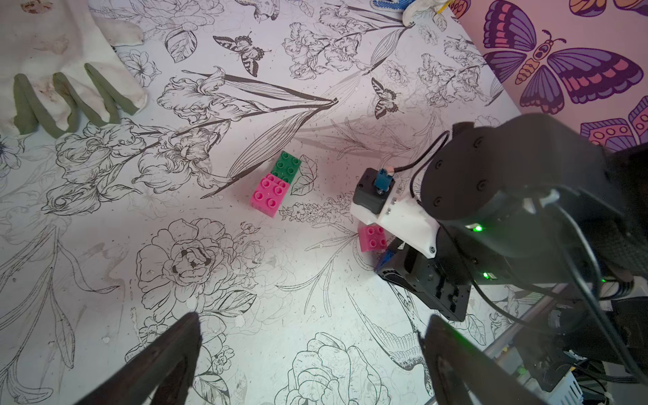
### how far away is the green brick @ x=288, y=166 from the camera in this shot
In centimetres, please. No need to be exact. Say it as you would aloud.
Thirty-two centimetres.

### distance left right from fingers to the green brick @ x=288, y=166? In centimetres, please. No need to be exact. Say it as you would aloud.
Left three centimetres.

